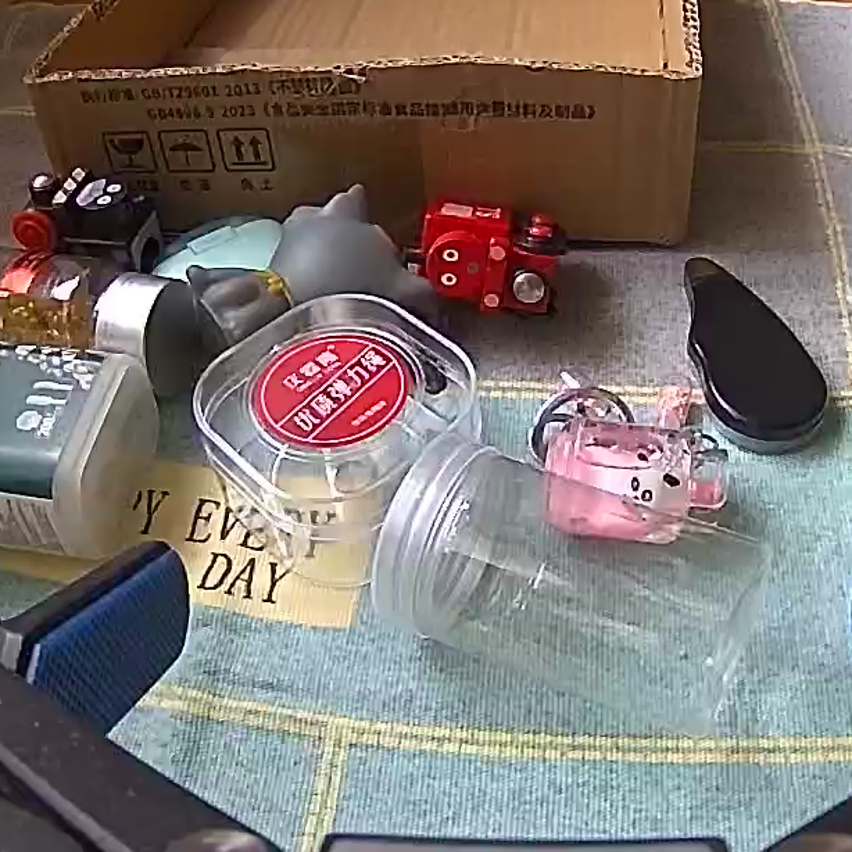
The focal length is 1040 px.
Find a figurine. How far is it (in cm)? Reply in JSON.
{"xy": [491, 260], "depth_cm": 33.7}
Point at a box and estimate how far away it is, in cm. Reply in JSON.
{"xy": [461, 9], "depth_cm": 53.0}
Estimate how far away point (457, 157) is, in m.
0.371
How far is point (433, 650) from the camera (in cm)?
27.2
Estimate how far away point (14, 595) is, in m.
0.282
